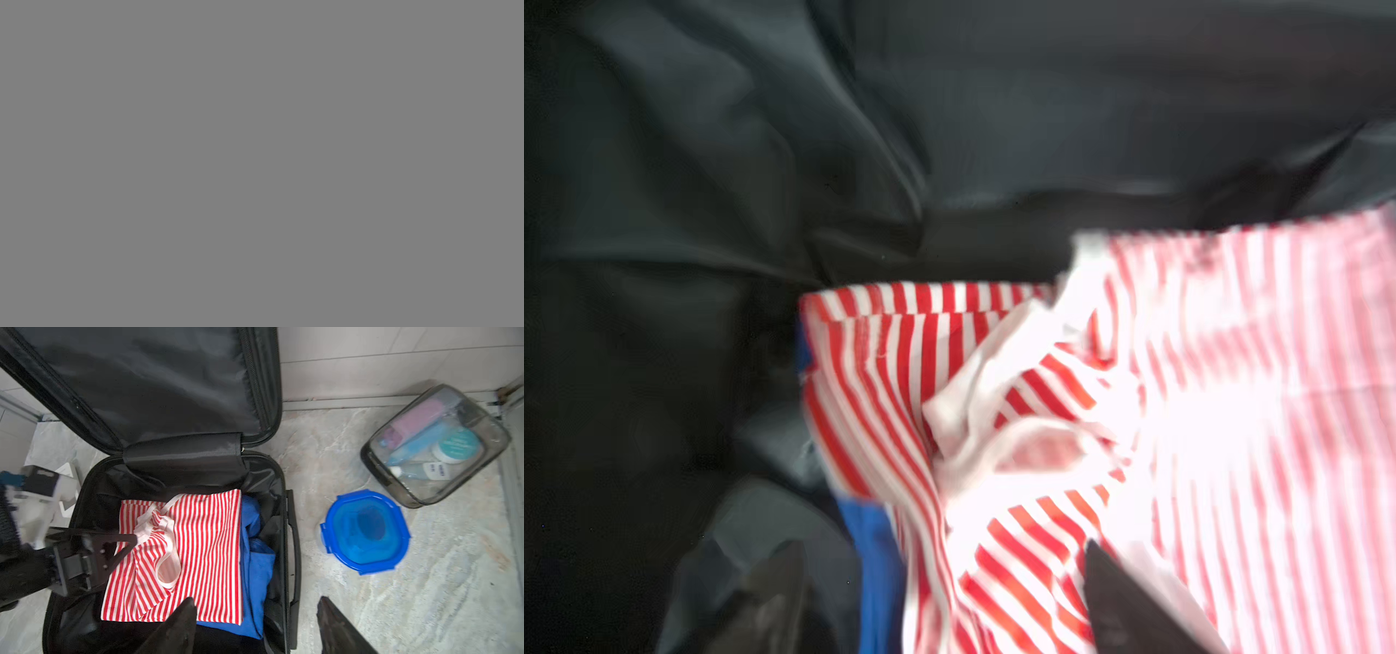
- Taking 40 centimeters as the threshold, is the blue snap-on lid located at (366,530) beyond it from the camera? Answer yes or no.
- no
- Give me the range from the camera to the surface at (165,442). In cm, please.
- about 32.5 centimeters
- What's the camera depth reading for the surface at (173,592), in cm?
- about 31.9 centimeters
